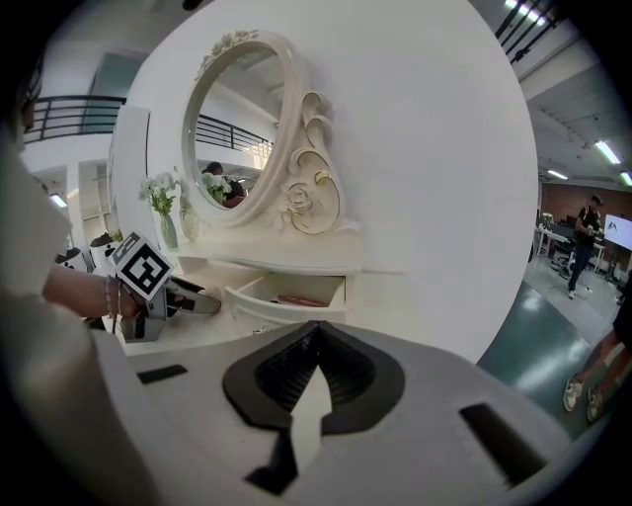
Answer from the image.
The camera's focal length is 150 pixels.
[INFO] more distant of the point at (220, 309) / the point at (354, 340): point at (220, 309)
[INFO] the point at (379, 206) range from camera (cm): 30.8
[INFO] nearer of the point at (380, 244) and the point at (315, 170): point at (315, 170)
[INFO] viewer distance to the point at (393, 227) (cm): 31.2
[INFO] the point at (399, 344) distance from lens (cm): 7.0
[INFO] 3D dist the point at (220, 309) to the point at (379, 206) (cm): 39.6
